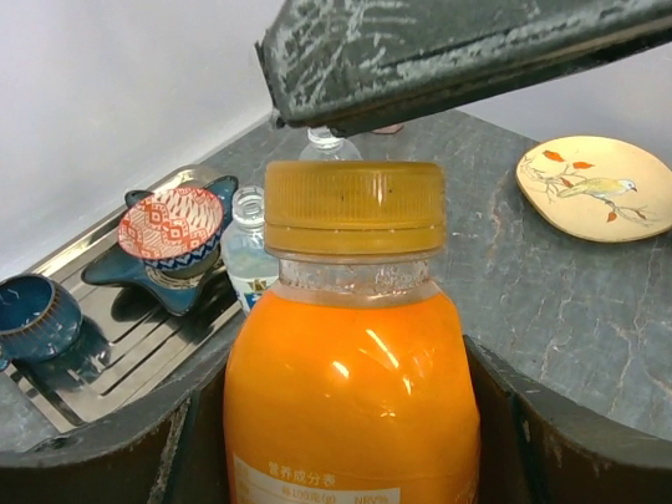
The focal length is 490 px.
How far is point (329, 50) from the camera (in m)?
0.065
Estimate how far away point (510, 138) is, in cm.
72.0
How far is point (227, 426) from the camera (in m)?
0.084
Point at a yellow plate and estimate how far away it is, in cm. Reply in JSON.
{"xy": [600, 189], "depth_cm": 62.7}
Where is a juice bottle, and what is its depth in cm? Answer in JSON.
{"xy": [351, 412], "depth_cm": 8.9}
